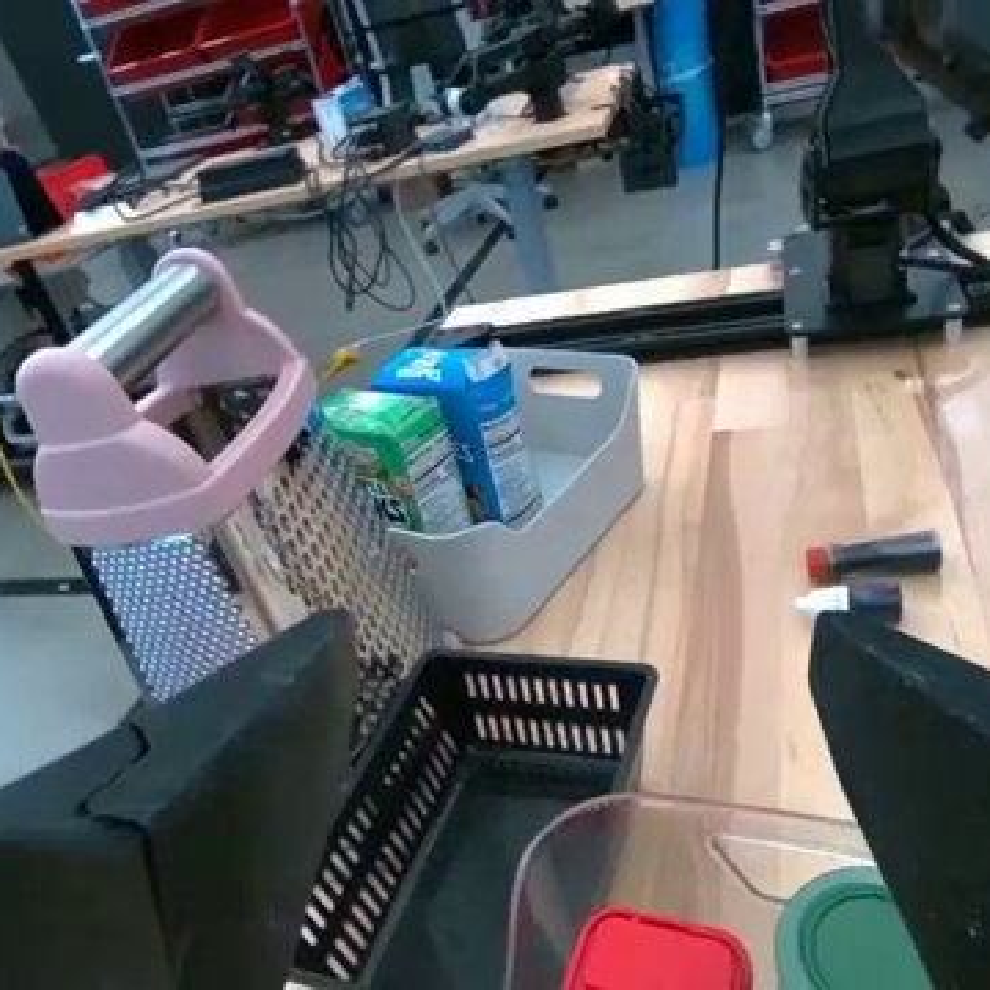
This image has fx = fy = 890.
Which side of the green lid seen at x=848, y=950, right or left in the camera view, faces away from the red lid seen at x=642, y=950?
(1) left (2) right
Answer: 2
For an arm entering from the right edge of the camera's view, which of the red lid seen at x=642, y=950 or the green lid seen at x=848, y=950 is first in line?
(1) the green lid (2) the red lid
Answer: 1
